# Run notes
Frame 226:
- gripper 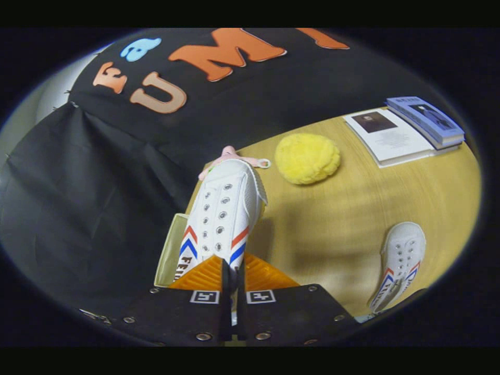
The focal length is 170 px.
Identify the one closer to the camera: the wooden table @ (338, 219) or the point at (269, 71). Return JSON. {"result": "wooden table @ (338, 219)"}
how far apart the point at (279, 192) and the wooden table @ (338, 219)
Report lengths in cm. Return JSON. {"result_cm": 17.6}
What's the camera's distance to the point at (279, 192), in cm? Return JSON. {"result_cm": 43.2}
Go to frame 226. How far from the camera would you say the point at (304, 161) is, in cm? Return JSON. {"result_cm": 33.1}
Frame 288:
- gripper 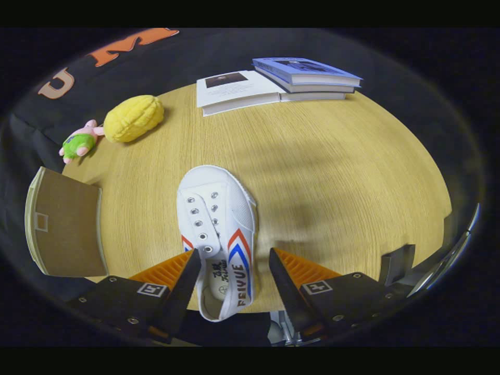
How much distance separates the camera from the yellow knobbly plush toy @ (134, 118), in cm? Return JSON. {"result_cm": 25.1}
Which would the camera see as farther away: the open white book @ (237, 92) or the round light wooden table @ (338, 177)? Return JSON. {"result": "open white book"}
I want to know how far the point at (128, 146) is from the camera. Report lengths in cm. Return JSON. {"result_cm": 30.8}
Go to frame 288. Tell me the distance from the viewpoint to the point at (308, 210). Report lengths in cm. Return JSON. {"result_cm": 20.4}
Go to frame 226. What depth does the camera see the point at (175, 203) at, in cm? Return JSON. {"result_cm": 119.6}
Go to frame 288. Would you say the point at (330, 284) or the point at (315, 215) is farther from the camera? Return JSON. {"result": "point at (315, 215)"}
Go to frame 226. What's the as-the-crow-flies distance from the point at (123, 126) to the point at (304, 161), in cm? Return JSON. {"result_cm": 105.6}
